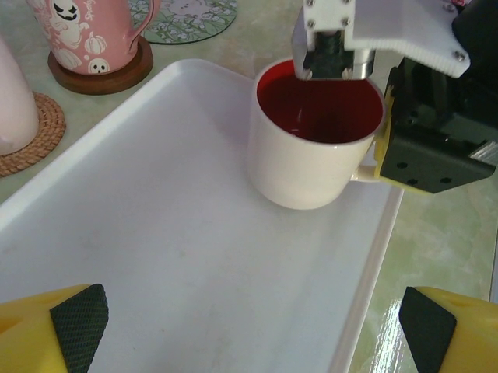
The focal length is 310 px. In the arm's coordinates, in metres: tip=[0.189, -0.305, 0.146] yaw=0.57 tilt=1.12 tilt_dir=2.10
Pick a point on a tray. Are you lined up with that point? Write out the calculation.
Tray: pixel (156, 233)
Going straight down, the gripper lands at: (239, 341)
Gap right in the image ≈ -0.066 m
Gap up in the image ≈ 0.075 m
Image right, in the arm's axes = (cos(yaw), sin(yaw)) = (cos(0.57), sin(0.57)) = (0.842, 0.540)
Image up, in the arm's axes = (-sin(yaw), cos(yaw)) = (-0.540, 0.842)
Move = gap right * image right + gap up * image up = -0.066 * (0.842, 0.540) + 0.075 * (-0.540, 0.842) = (-0.096, 0.028) m
Target = tip + move = (0.189, -0.305) + (-0.096, 0.028) = (0.093, -0.277) m
Distance to move = sqrt((-0.096)^2 + 0.028^2) = 0.100 m
Lined up (within 0.02 m)? 0.100 >= 0.02, so no
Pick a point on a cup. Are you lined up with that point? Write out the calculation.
Cup: pixel (315, 148)
Going straight down, the gripper lands at: (239, 341)
Gap right in the image ≈ 0.039 m
Gap up in the image ≈ 0.088 m
Image right, in the arm's axes = (cos(yaw), sin(yaw)) = (cos(0.57), sin(0.57)) = (0.842, 0.540)
Image up, in the arm's axes = (-sin(yaw), cos(yaw)) = (-0.540, 0.842)
Move = gap right * image right + gap up * image up = 0.039 * (0.842, 0.540) + 0.088 * (-0.540, 0.842) = (-0.015, 0.095) m
Target = tip + move = (0.189, -0.305) + (-0.015, 0.095) = (0.174, -0.210) m
Distance to move = sqrt((-0.015)^2 + 0.095^2) = 0.096 m
Lined up (within 0.02 m)? 0.096 >= 0.02, so no
